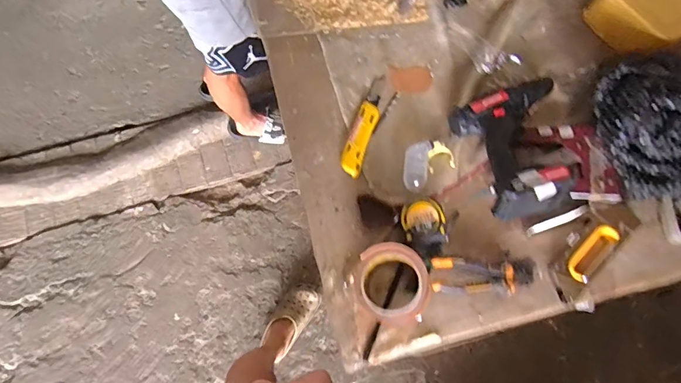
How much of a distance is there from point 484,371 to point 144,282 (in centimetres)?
113.3

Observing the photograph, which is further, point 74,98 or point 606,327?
point 74,98

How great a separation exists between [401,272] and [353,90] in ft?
1.046

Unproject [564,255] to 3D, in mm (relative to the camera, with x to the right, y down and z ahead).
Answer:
(332, 94, 643)

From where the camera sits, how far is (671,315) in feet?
4.220

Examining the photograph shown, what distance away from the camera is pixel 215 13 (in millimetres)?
875

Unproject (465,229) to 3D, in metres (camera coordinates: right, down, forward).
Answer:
(0.197, 0.060, 0.682)

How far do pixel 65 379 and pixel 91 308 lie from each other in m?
0.209

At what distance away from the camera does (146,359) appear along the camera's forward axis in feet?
4.351

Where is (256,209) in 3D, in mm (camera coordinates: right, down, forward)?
(-288, 62, 1496)

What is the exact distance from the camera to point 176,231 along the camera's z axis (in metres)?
1.453

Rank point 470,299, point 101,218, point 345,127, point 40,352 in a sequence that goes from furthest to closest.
point 101,218 → point 40,352 → point 345,127 → point 470,299

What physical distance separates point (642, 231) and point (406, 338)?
0.410m

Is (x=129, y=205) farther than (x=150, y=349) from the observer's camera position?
Yes

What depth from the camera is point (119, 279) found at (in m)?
1.405

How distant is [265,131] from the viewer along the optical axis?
1.510 meters

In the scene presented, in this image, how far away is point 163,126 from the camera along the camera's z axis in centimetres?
157.5

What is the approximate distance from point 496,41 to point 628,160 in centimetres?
29.1

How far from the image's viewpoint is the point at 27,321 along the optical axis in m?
1.360

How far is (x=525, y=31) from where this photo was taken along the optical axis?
0.781m

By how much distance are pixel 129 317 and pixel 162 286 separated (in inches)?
5.16

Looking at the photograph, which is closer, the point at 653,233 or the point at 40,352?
the point at 653,233

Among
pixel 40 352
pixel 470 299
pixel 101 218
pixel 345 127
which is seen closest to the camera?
pixel 470 299
